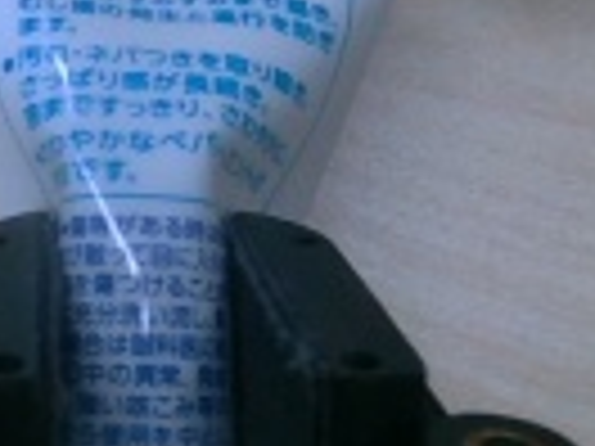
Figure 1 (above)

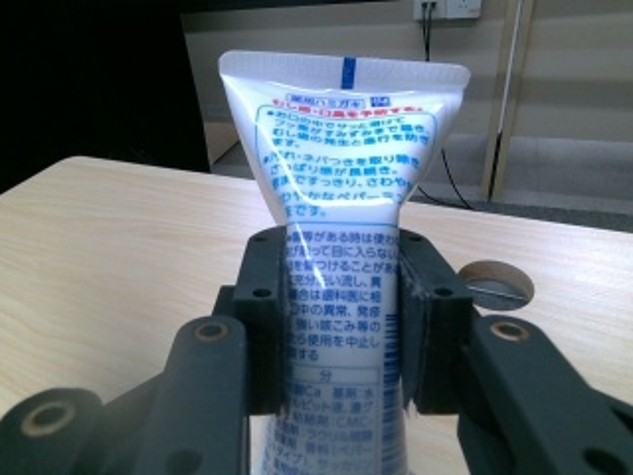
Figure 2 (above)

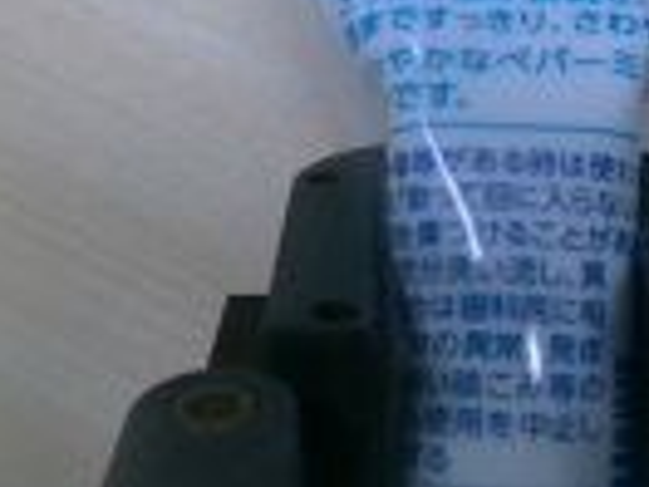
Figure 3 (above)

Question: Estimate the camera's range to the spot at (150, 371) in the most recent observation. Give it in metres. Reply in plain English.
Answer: It's roughly 0.131 m from the lens.

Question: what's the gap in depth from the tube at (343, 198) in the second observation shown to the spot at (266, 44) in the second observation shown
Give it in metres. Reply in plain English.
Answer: Close to 1.377 m.

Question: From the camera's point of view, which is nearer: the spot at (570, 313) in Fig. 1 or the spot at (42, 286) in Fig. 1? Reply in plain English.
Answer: The spot at (42, 286) in Fig. 1, I think.

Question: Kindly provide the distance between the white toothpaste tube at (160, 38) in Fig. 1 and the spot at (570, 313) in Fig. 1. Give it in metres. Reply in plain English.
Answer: Estimated: 0.072 m.

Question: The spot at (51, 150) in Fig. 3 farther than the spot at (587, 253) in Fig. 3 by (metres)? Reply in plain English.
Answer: 0.048 m more distance.

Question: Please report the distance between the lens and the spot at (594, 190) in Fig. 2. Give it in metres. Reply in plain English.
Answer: The camera is 1.499 m from the spot at (594, 190) in Fig. 2.

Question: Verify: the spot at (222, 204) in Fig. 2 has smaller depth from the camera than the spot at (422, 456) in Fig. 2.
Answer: No.

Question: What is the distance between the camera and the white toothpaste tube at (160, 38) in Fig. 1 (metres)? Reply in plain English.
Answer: 0.097 m.

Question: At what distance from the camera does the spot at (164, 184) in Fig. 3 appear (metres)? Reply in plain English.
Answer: Its depth is about 0.131 m.

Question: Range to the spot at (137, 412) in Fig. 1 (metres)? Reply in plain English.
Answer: Close to 0.087 m.

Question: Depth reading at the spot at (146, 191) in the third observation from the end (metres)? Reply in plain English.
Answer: Somewhere near 0.092 m.

